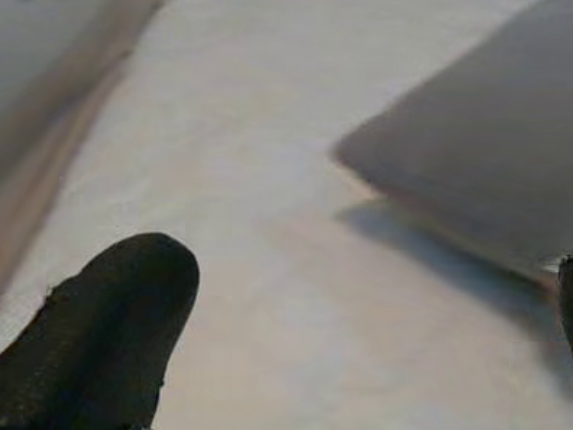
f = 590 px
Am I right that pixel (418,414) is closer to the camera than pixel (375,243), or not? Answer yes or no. Yes
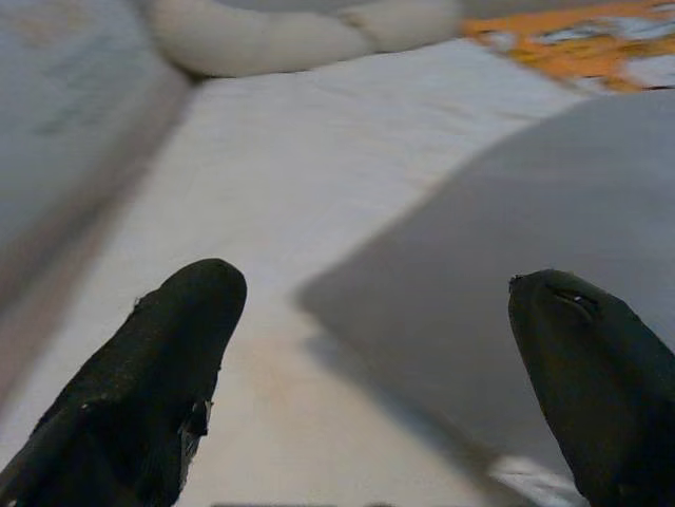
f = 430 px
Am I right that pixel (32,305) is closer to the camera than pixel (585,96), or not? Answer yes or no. Yes
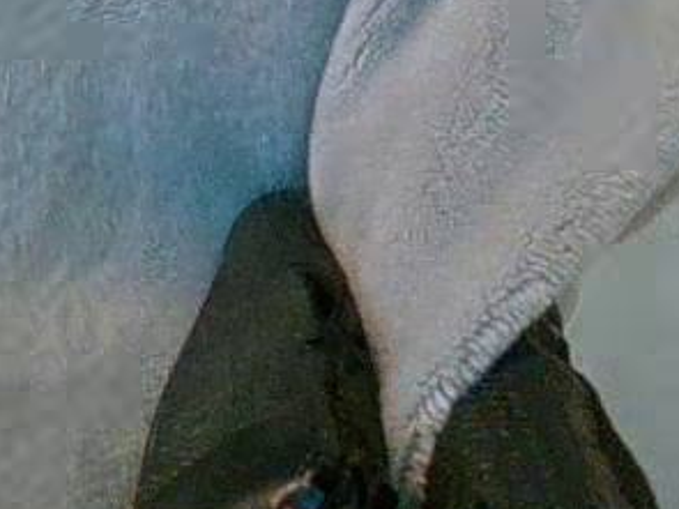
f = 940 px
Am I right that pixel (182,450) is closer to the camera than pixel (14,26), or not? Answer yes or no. Yes
